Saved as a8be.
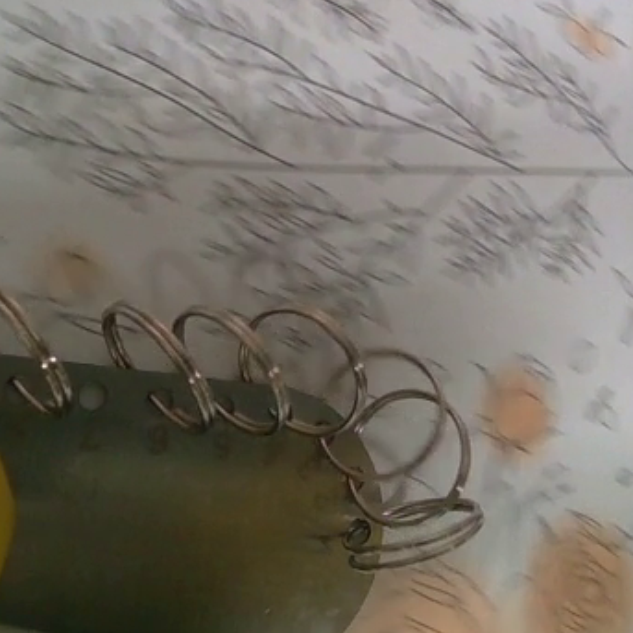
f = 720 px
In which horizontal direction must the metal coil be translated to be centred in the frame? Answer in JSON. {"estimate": "left"}
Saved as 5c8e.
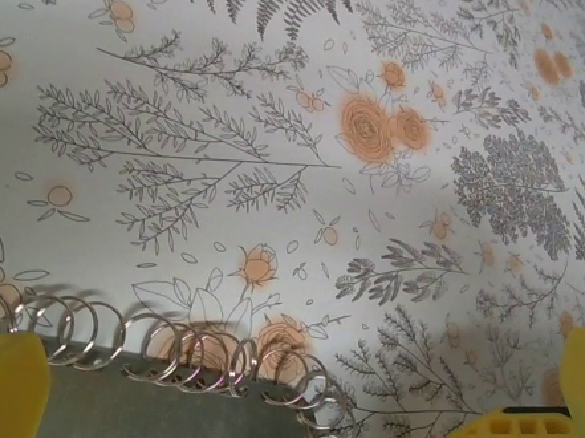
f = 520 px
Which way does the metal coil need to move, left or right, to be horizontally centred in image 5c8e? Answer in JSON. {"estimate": "right"}
